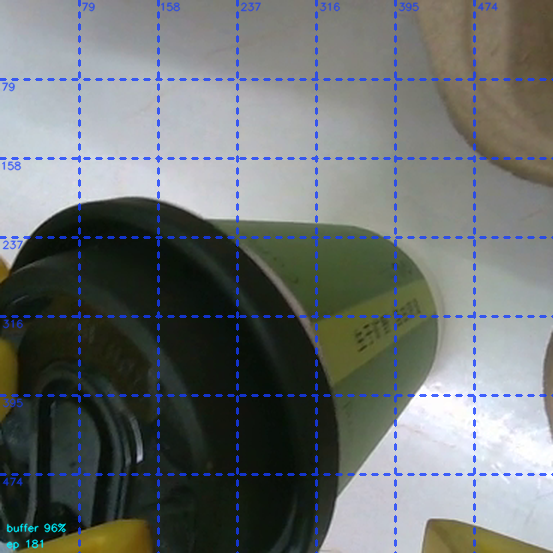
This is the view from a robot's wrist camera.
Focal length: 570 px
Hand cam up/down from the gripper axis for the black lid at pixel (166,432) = Up.
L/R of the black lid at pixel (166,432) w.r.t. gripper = Left.
